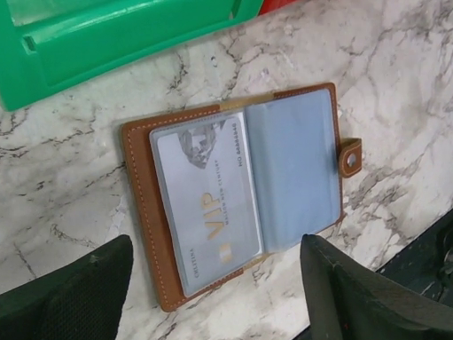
If you resized a life-size image of the grey credit card at 201,152 to match the actual dimensions of the card holder at 302,158, would you be shrinking it? No.
Starting at the middle of the photo, does the path to the green plastic bin at 63,27 head towards or away from the right border? Away from.
